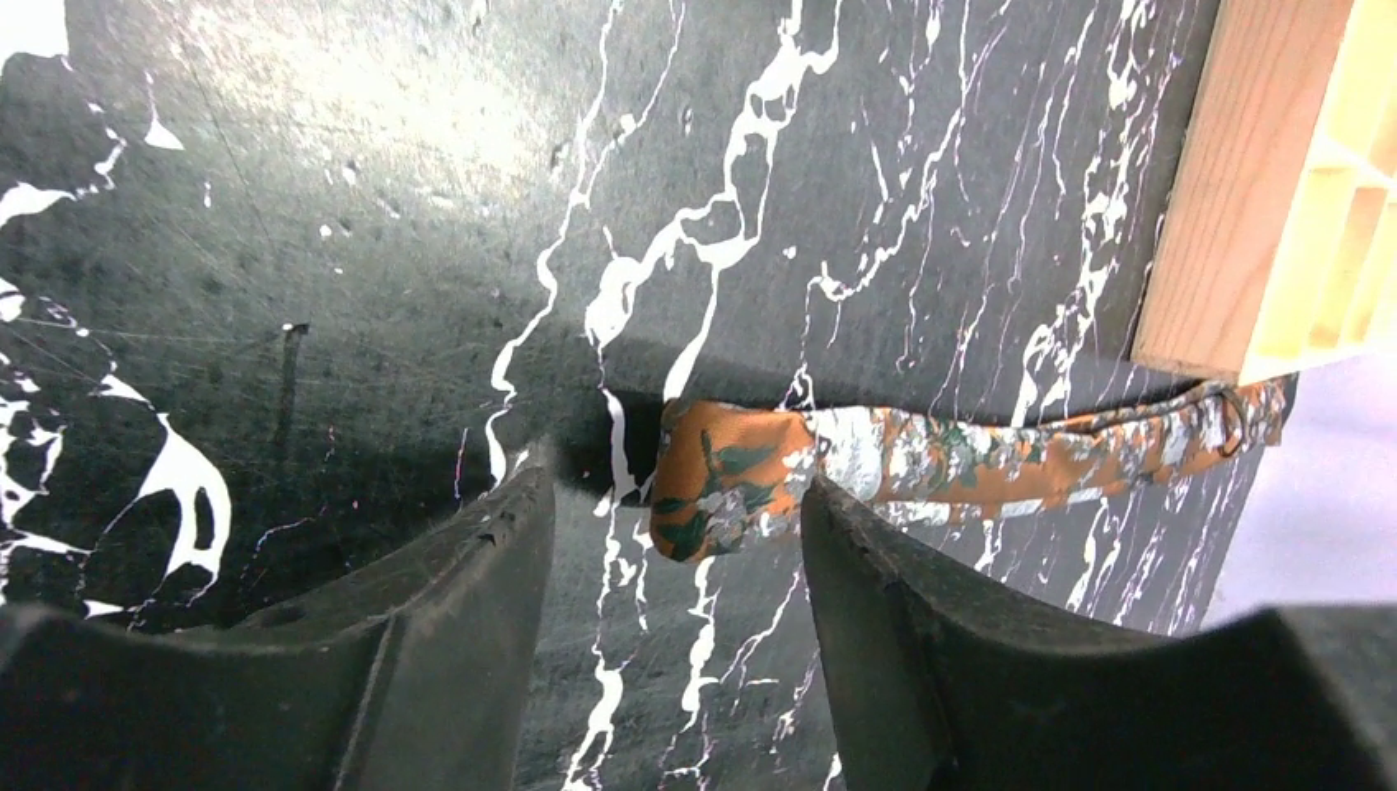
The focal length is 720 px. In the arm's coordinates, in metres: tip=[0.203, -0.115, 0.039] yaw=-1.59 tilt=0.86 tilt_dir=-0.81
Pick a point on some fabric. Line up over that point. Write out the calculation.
Fabric: pixel (743, 457)
Going straight down, the gripper lands at: (648, 473)
Gap right in the picture ≈ 0.019 m
Gap up in the picture ≈ 0.002 m
Picture right, in the arm's axes = (cos(yaw), sin(yaw)) = (cos(-1.59), sin(-1.59)) = (-0.019, -1.000)
Picture up, in the arm's axes = (-sin(yaw), cos(yaw)) = (1.000, -0.019)
Move = gap right × picture right + gap up × picture up = 0.019 × (-0.019, -1.000) + 0.002 × (1.000, -0.019) = (0.002, -0.019) m
Target = tip + move = (0.203, -0.115) + (0.002, -0.019) = (0.205, -0.134) m
Distance to move = √(0.002² + (-0.019)²) = 0.019 m
Lined up already (within 0.02 m)? 0.019 < 0.02, so yes
